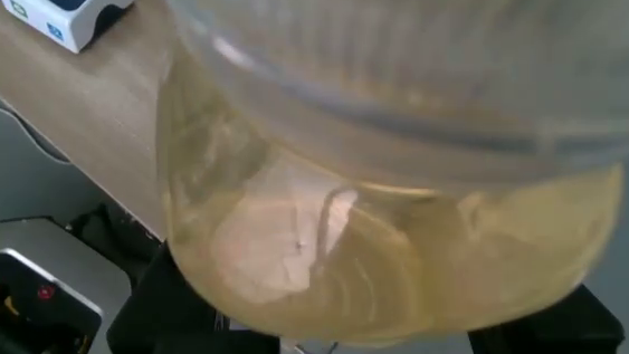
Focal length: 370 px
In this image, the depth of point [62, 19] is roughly 0.37 m.
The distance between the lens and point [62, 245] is 0.85 m.
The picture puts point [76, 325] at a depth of 0.82 m.
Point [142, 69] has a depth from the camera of 0.44 m.
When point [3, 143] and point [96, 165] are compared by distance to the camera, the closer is point [96, 165].
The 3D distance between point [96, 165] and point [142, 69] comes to 0.13 m.
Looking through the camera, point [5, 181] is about 0.91 m away.
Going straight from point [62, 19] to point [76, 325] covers 0.74 m.
